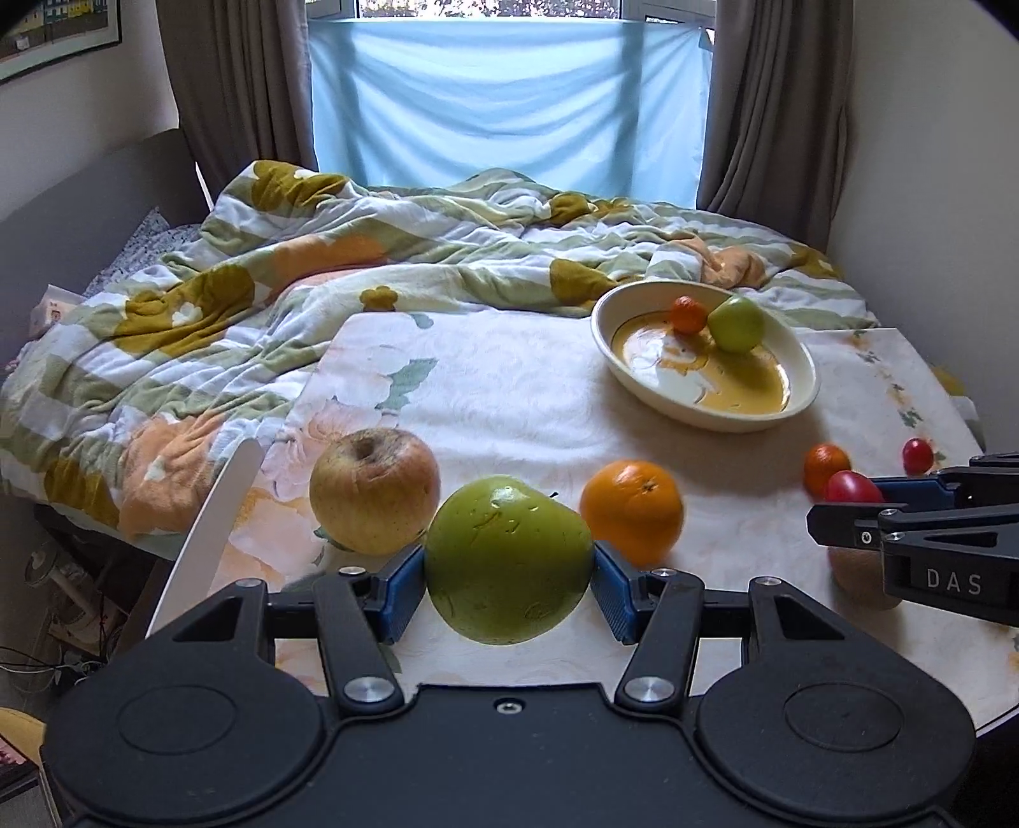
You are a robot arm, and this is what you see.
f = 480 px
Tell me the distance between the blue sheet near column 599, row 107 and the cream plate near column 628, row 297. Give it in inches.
I get 48.2 inches.
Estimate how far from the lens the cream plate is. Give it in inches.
Estimated at 15.9 inches.
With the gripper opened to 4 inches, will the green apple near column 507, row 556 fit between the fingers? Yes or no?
yes
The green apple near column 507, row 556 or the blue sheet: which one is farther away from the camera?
The farther one is the blue sheet.
